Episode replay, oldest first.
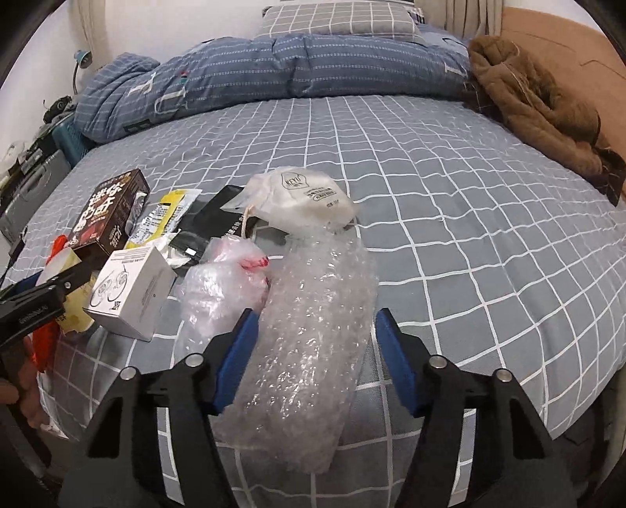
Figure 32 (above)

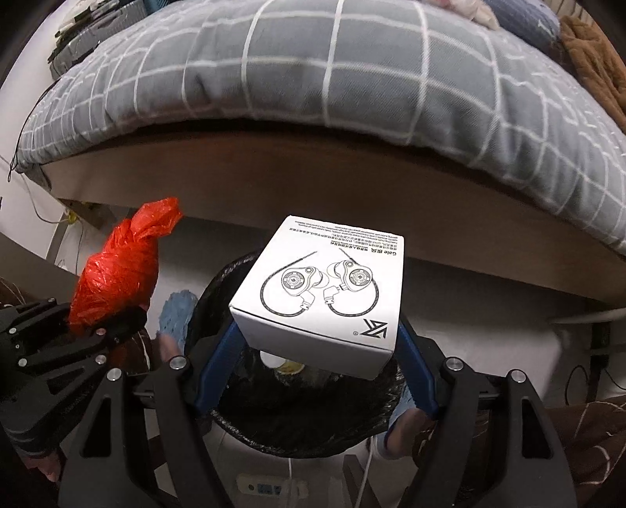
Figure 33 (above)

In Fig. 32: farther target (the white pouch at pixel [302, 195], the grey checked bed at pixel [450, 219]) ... The grey checked bed.
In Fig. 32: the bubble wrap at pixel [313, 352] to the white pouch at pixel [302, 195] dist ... 125 millimeters.
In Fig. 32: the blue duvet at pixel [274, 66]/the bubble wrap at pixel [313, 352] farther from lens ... The blue duvet.
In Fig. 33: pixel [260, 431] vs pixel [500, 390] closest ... Pixel [500, 390].
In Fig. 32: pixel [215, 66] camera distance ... 509 millimeters.
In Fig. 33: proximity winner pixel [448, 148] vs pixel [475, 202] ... Pixel [448, 148].
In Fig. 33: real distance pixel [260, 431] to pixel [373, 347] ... 263 millimeters.
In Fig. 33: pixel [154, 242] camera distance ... 152 millimeters.
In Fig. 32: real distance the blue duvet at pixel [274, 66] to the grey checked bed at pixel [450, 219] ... 639 millimeters.
